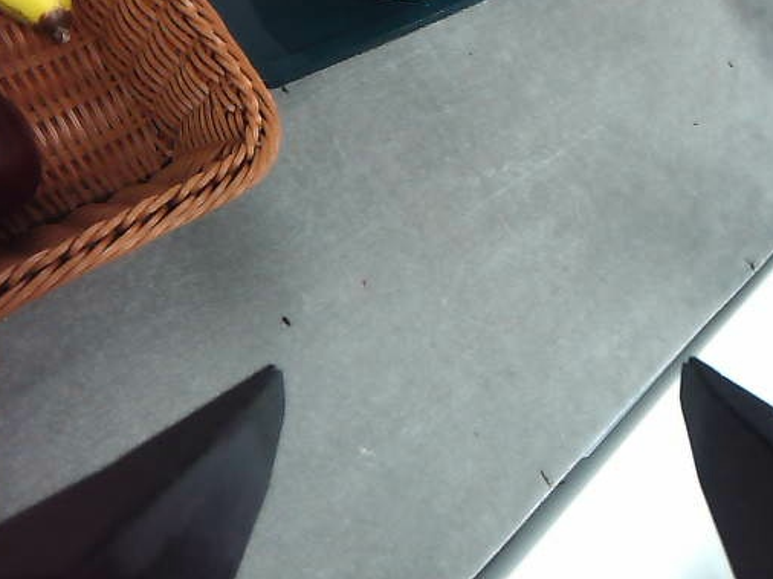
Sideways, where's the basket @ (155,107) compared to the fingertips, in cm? left by 15.2 cm
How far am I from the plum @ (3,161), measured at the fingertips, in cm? 22.2 cm
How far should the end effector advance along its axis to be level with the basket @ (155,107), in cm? 21.1 cm
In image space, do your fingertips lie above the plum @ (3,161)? no
